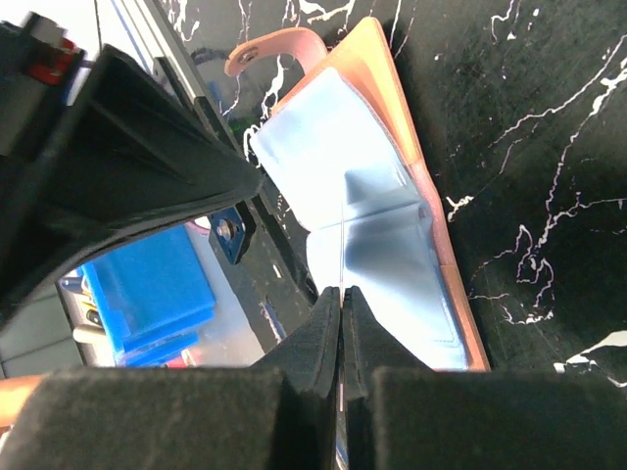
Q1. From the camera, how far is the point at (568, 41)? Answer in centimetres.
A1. 11.0 centimetres

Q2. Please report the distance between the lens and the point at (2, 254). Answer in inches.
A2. 4.6 inches

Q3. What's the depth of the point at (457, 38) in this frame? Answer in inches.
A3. 5.5 inches

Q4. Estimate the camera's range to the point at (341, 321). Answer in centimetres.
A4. 10.9 centimetres

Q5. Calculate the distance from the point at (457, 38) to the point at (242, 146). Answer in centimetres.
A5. 19.8 centimetres

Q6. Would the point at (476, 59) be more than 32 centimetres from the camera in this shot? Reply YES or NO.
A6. NO

